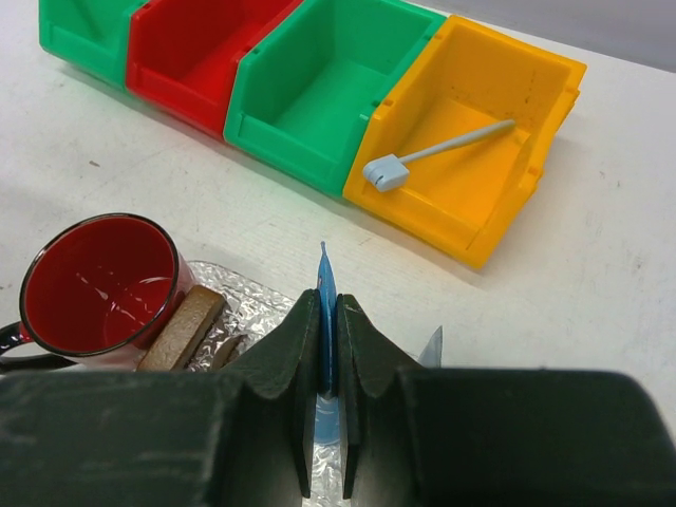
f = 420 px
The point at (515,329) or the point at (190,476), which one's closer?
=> the point at (190,476)
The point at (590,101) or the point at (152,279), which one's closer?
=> the point at (152,279)
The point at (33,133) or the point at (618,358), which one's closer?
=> the point at (618,358)
